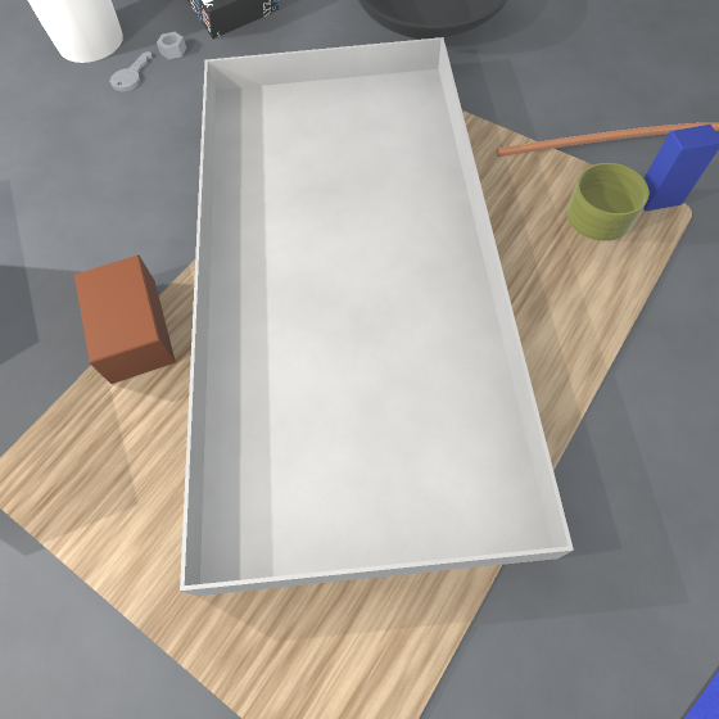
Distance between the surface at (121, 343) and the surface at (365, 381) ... 13.8 centimetres
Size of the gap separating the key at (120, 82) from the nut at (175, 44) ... 0.7 centimetres
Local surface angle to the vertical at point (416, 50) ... 0 deg
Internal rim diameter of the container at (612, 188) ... 4.1 centimetres
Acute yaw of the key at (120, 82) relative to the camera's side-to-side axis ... 75 deg
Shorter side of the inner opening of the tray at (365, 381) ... 17.6 centimetres
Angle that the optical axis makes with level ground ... 63 deg
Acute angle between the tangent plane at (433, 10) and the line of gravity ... 90 deg
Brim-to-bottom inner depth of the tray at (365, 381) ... 2.5 centimetres
